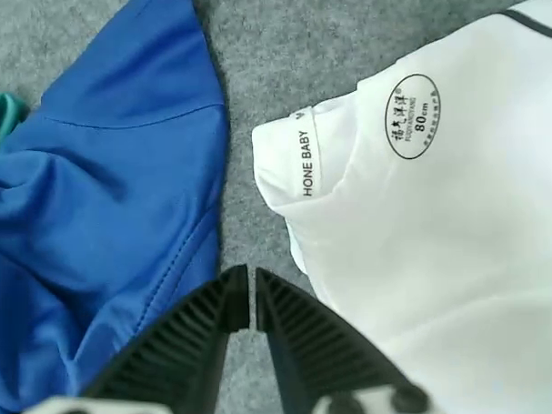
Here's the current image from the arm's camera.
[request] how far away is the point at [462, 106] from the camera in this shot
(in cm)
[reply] 16.3 centimeters from the camera.
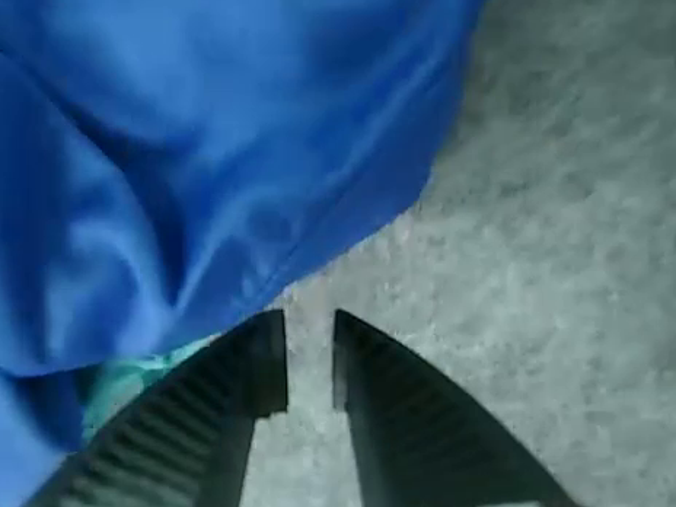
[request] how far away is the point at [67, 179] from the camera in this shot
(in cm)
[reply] 12.9 centimeters from the camera.
